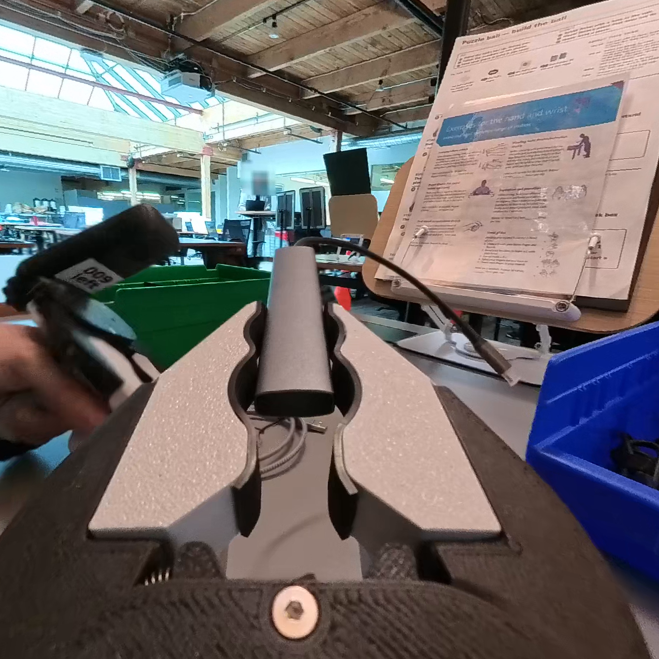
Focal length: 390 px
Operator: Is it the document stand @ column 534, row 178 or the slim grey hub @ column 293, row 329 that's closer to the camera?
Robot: The slim grey hub
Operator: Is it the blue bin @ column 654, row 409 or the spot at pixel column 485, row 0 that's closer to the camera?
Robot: The blue bin @ column 654, row 409
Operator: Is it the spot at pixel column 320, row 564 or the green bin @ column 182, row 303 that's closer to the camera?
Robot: The spot at pixel column 320, row 564
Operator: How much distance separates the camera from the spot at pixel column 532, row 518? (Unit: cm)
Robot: 6.7 centimeters
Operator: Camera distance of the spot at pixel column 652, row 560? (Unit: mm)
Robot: 206 millimeters
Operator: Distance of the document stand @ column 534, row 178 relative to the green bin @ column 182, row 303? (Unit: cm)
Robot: 45.5 centimeters
